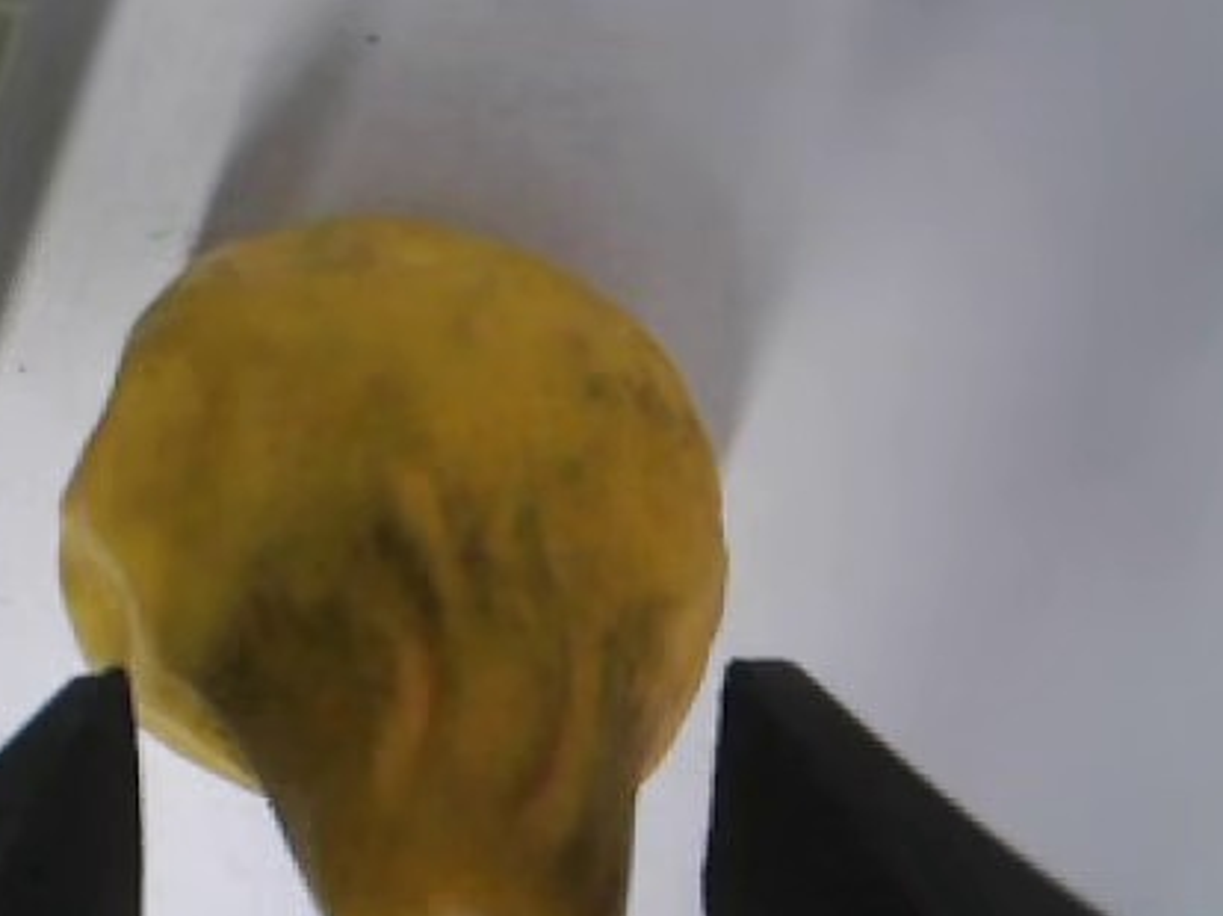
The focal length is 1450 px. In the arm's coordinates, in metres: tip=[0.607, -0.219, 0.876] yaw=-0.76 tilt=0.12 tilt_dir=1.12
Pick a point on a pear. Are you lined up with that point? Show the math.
Pear: pixel (403, 607)
Going straight down, the gripper lands at: (421, 764)
Gap right in the image ≈ -0.002 m
Gap up in the image ≈ 0.011 m
Image right, in the arm's axes = (cos(yaw), sin(yaw)) = (cos(-0.76), sin(-0.76)) = (0.725, -0.689)
Image up, in the arm's axes = (-sin(yaw), cos(yaw)) = (0.689, 0.725)
Move = gap right × image right + gap up × image up = -0.002 × (0.725, -0.689) + 0.011 × (0.689, 0.725) = (0.006, 0.009) m
Goal = tip + move = (0.607, -0.219) + (0.006, 0.009) = (0.613, -0.210) m
Distance to move = √(0.006² + 0.009²) = 0.011 m
Lined up (within 0.02 m)? 0.011 < 0.02, so yes
